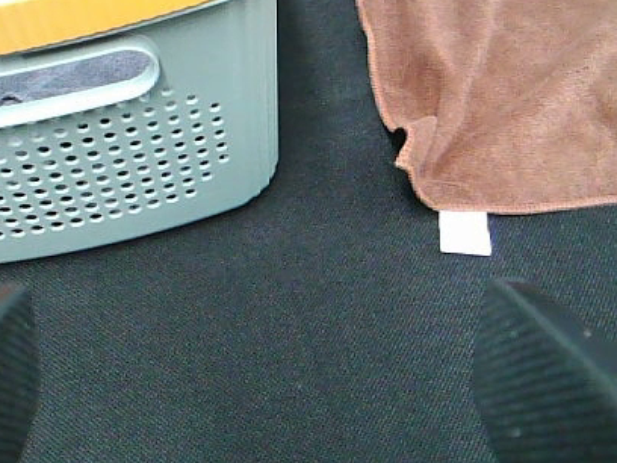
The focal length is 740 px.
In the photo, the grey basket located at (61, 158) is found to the left of the gripper.
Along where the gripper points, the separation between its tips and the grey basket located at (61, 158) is 8.8 in.
